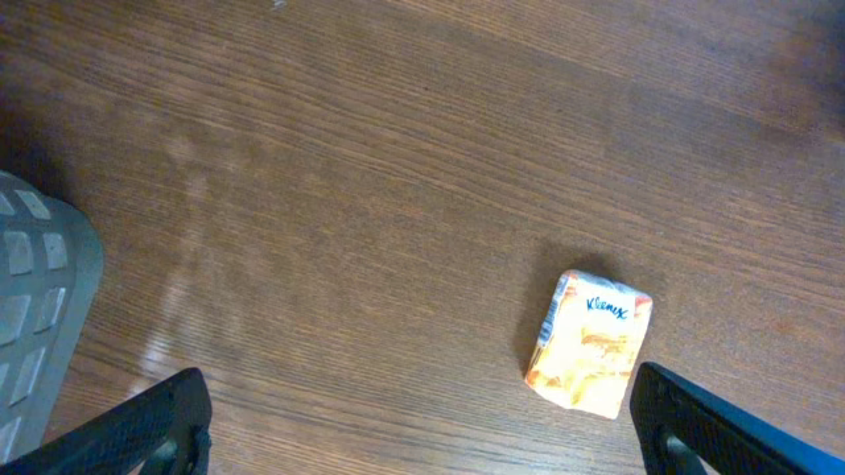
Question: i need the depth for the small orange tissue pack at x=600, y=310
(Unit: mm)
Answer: 247

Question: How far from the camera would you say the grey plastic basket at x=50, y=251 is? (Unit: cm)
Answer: 20.3

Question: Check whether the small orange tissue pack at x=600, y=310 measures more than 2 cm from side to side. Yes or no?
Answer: Yes.

